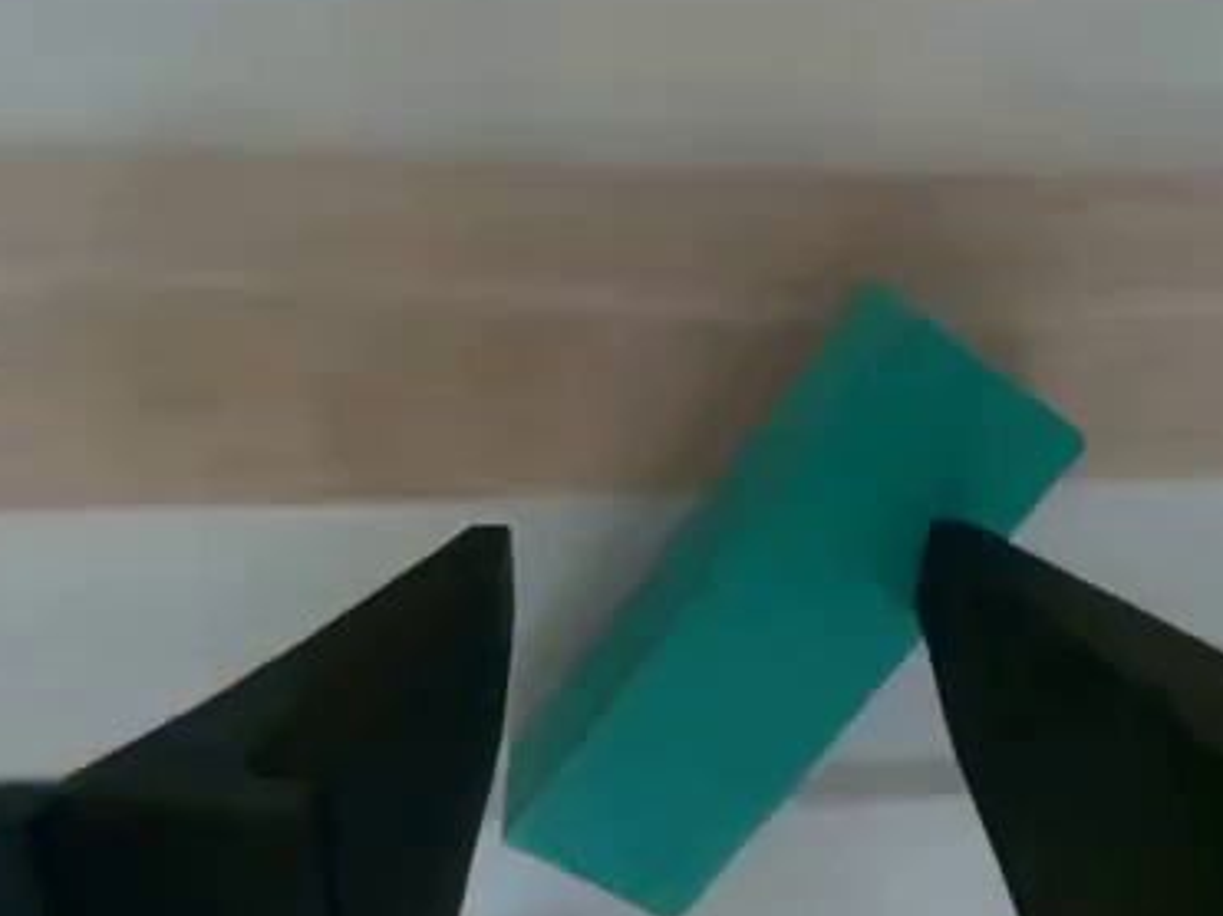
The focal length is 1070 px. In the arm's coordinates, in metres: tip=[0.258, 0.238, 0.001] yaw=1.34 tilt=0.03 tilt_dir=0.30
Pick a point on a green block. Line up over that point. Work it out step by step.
Green block: at (796, 617)
Where the gripper would land: (732, 570)
Offset right in the picture ≈ 0.006 m
Offset up in the picture ≈ -0.006 m
Picture right, in the arm's axes = (cos(yaw), sin(yaw)) = (cos(1.34), sin(1.34)) = (0.229, 0.973)
Picture up, in the arm's axes = (-sin(yaw), cos(yaw)) = (-0.973, 0.229)
Move = offset right × picture right + offset up × picture up = 0.006 × (0.229, 0.973) + (-0.006) × (-0.973, 0.229) = (0.007, 0.004) m
New position = tip + move = (0.258, 0.238) + (0.007, 0.004) = (0.265, 0.242) m
Length of the move = √(0.007² + 0.004²) = 0.008 m
Already lined up (within 0.02 m)? 0.008 < 0.02, so yes
